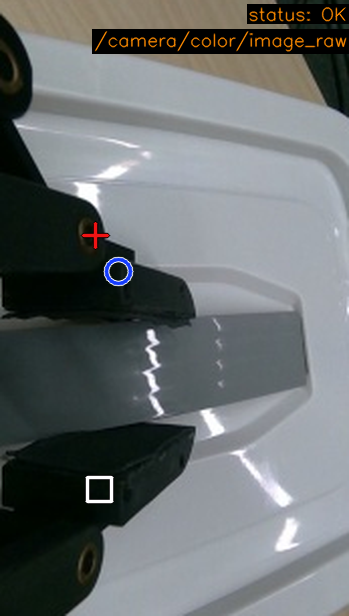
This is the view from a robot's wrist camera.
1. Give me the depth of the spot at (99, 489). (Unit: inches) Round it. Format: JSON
{"value_in": 3}
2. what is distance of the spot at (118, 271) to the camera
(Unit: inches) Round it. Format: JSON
{"value_in": 3}
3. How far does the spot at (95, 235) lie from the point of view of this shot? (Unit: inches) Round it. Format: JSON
{"value_in": 3}
